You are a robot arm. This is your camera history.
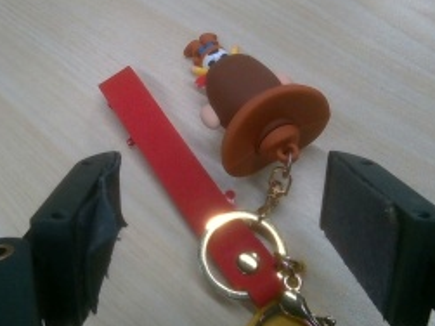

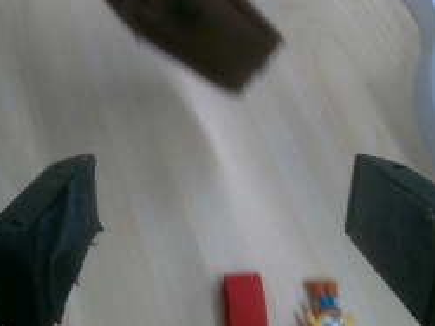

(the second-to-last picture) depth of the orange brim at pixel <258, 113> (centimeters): 12
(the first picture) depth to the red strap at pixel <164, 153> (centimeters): 14
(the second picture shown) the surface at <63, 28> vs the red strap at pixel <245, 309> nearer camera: red strap at pixel <245, 309>
